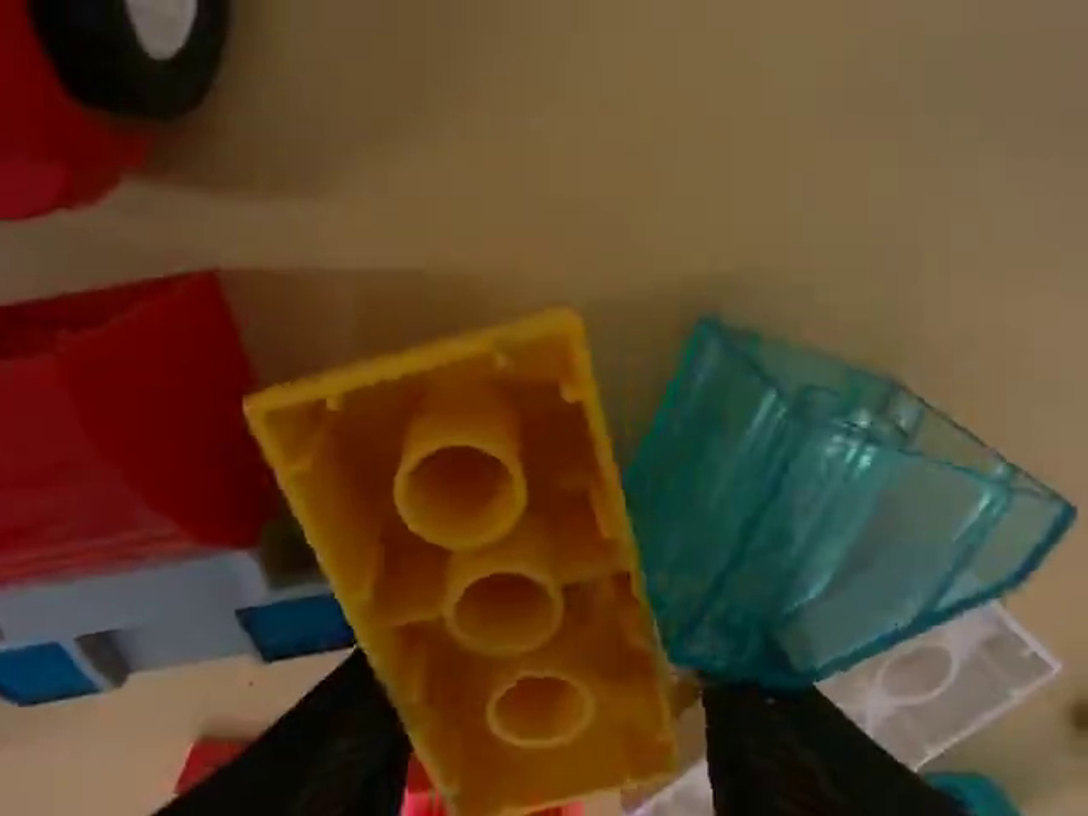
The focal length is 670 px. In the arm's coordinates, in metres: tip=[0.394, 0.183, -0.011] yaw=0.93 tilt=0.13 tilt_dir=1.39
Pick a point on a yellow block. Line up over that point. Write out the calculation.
Yellow block: pixel (597, 640)
Spot straight below the gripper: (562, 655)
Error right in the picture ≈ 0.003 m
Error up in the picture ≈ 0.013 m
Picture right, in the arm's axes = (cos(yaw), sin(yaw)) = (cos(0.93), sin(0.93)) = (0.598, 0.802)
Picture up, in the arm's axes = (-sin(yaw), cos(yaw)) = (-0.802, 0.598)
Move = error right · picture right + error up · picture up = 0.003 · (0.598, 0.802) + 0.013 · (-0.802, 0.598) = (-0.009, 0.010) m
New position = tip + move = (0.394, 0.183) + (-0.009, 0.010) = (0.385, 0.193) m
Length of the move = √((-0.009)² + 0.010²) = 0.013 m
Lined up to begin with (within 0.02 m)? 0.013 < 0.02, so yes
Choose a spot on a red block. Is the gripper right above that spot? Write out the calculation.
Red block: pixel (128, 436)
Spot straight below the gripper: (562, 655)
Error right in the picture ≈ -0.040 m
Error up in the picture ≈ 0.045 m
Picture right, in the arm's axes = (cos(yaw), sin(yaw)) = (cos(0.93), sin(0.93)) = (0.598, 0.802)
Picture up, in the arm's axes = (-sin(yaw), cos(yaw)) = (-0.802, 0.598)
Move = error right · picture right + error up · picture up = -0.040 · (0.598, 0.802) + 0.045 · (-0.802, 0.598) = (-0.060, -0.005) m
New position = tip + move = (0.394, 0.183) + (-0.060, -0.005) = (0.334, 0.178) m
Length of the move = √((-0.060)² + (-0.005)²) = 0.060 m
Lined up (within 0.02 m)? 0.060 ≥ 0.02, so no
